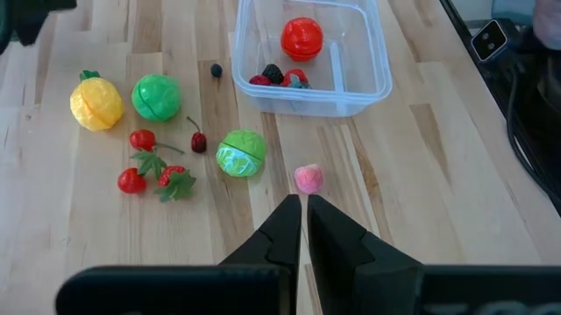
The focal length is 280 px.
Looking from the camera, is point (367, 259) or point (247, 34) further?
point (247, 34)

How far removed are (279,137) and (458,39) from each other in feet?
1.132

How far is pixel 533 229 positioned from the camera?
33.0 cm

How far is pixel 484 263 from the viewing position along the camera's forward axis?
30.7 cm

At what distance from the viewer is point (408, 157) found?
1.147 feet

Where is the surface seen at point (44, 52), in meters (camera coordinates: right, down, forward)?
(-0.294, -0.133, 0.346)

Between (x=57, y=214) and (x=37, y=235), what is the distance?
24 mm

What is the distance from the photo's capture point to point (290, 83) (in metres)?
0.355

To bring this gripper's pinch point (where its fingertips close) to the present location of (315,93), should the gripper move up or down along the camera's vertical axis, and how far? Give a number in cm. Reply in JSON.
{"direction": "up", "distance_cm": 8.8}

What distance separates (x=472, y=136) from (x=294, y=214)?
1.255 feet

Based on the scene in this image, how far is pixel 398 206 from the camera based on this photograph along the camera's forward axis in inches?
12.68

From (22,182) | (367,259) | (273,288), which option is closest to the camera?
(273,288)

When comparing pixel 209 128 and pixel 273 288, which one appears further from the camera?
pixel 209 128

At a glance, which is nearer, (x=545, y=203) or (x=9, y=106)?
(x=9, y=106)

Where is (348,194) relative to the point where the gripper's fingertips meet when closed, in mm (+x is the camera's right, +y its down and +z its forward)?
(64, 20, 211)

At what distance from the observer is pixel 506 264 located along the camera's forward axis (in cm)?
30.9

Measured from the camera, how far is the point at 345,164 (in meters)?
0.335

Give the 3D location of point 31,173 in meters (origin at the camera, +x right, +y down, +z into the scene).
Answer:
(-0.258, 0.014, 0.288)

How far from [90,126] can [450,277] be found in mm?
346

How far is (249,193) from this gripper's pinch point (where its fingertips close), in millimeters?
204

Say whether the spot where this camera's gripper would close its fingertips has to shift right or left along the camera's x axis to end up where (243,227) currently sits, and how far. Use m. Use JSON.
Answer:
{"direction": "left", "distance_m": 0.051}

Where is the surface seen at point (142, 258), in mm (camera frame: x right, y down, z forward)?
(-134, 94, 270)

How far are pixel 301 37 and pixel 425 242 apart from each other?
0.284 m

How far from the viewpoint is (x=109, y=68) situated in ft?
1.144

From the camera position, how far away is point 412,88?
0.394 metres

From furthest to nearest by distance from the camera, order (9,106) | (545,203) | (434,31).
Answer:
1. (434,31)
2. (545,203)
3. (9,106)

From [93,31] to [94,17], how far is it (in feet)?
0.091
